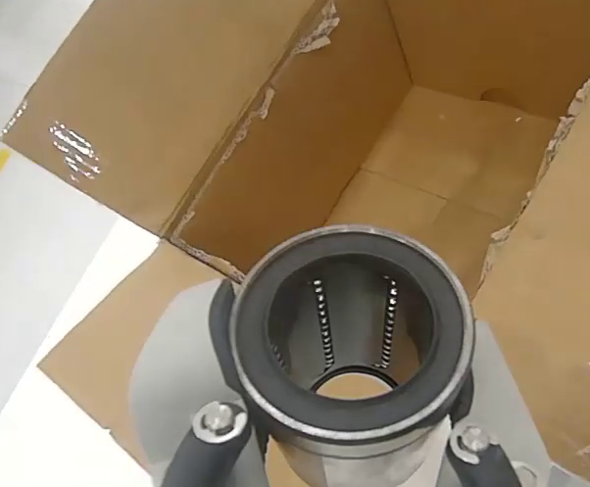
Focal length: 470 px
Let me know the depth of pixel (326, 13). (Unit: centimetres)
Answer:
41.6 centimetres from the camera.
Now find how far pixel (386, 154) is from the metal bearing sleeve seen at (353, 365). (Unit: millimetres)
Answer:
Approximately 397 millimetres.
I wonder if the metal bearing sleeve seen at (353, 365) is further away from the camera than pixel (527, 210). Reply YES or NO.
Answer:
NO
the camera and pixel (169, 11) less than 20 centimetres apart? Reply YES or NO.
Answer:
NO
